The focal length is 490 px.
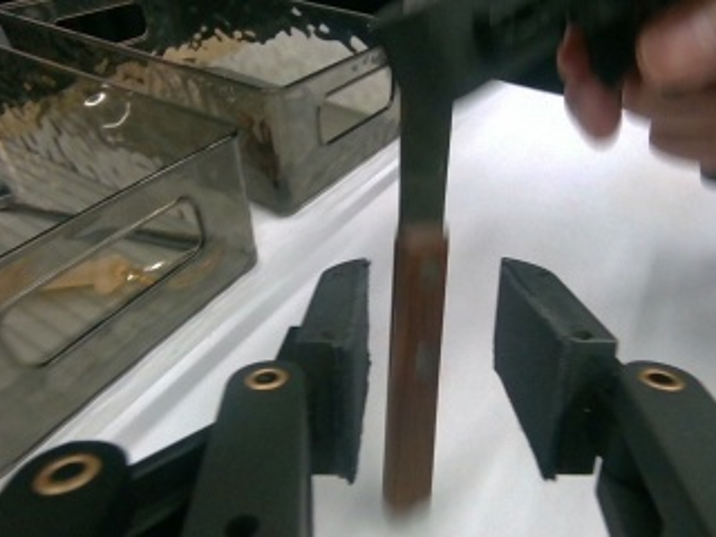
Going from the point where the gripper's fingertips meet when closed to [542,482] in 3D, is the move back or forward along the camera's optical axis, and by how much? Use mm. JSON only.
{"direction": "forward", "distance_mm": 65}

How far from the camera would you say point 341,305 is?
0.090 meters

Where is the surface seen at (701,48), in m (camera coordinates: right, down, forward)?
(0.095, -0.061, 0.128)

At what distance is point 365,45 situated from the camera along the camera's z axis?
376mm

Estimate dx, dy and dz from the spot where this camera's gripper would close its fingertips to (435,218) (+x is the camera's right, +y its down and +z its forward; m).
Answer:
(-0.001, -0.018, -0.015)

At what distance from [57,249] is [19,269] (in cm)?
1.2

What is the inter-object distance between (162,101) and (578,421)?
0.235 meters

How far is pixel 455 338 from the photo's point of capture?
22.8cm

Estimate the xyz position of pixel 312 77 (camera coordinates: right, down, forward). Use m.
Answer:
(-0.024, -0.101, 0.259)

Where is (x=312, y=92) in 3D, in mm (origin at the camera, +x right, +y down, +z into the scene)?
(-24, -95, 264)

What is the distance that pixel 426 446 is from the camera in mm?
138

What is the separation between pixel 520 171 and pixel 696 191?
12.3 centimetres

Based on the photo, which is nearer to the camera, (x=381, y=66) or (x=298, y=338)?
(x=298, y=338)

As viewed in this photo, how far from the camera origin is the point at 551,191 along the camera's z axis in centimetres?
32.1

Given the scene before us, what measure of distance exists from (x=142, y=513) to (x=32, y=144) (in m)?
0.359

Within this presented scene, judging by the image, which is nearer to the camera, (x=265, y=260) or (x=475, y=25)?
(x=475, y=25)

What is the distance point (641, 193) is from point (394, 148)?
175 mm

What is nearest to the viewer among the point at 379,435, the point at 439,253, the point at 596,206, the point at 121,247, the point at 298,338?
the point at 298,338

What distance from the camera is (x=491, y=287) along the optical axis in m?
0.253

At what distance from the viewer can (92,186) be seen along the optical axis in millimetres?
320

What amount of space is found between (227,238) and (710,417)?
211 millimetres

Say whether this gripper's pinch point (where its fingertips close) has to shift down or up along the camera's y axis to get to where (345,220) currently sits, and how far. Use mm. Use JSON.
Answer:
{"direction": "up", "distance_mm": 36}

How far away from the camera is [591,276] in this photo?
0.853ft

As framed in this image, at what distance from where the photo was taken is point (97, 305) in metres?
0.241

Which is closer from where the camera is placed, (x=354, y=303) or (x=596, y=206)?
(x=354, y=303)

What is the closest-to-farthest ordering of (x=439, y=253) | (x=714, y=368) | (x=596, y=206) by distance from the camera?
(x=439, y=253) → (x=714, y=368) → (x=596, y=206)

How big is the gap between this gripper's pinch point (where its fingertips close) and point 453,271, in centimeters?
15.4
